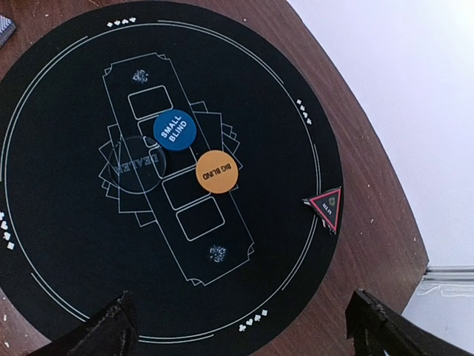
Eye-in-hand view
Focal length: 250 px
> Relative to the gripper, how far over to the left or right is the blue disc? Round it. Spell it out.
Seven centimetres to the left.
> How much approach distance remains between the fingertips and the blue disc? Round it. Spell it out.
Twenty centimetres.
> Looking at this wrist-camera photo, should the end effector go up or down to be pointed right at the blue disc?
Up.
